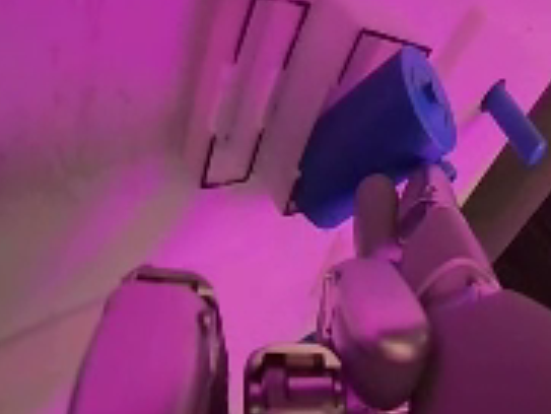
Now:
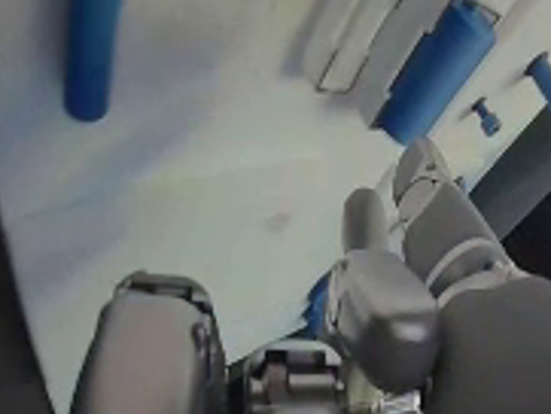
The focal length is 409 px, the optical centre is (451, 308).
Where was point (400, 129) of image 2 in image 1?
[321, 209]
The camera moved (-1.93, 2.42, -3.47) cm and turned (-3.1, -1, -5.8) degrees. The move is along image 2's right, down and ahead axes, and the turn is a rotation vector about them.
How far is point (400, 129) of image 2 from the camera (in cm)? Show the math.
In image 1: (321, 209)
Lens distortion: too large to triangulate
Depth by eye ≈ 17.8 cm
